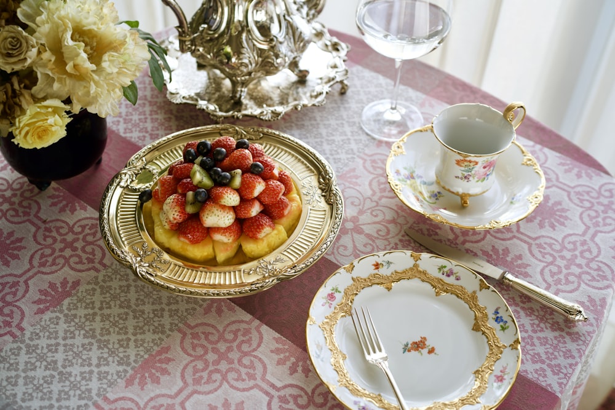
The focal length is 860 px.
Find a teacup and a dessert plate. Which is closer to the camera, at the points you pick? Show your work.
Teacup: pixel (473, 145), depth ≈ 87.4 cm
Dessert plate: pixel (221, 278), depth ≈ 77.1 cm
Compare the depths: 77.1 < 87.4
Closer to the camera: dessert plate
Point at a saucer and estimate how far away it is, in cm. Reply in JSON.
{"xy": [448, 205], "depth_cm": 86.2}
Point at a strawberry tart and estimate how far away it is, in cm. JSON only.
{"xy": [222, 203], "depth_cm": 77.8}
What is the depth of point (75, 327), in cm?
77.9
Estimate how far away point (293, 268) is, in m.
0.776
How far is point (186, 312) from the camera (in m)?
0.794
